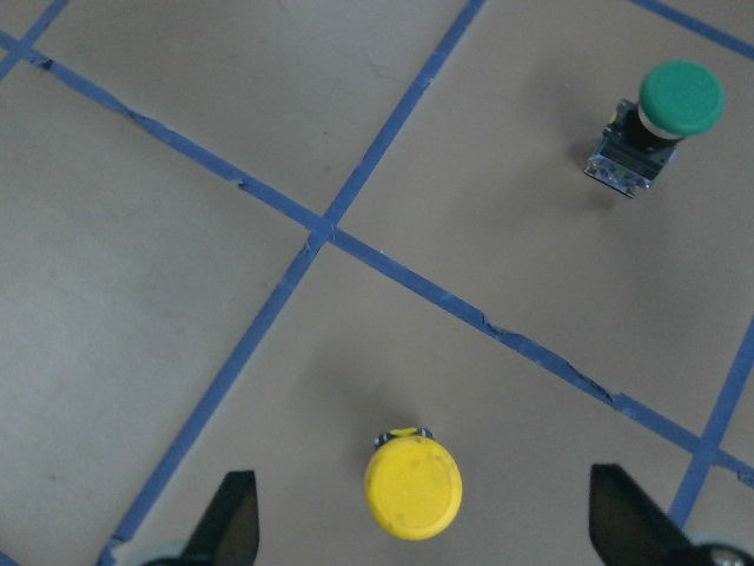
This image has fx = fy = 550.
1. Determine whether the cap seen at [412, 482] is within 10 cm of the end-effector fingertips.
Yes.
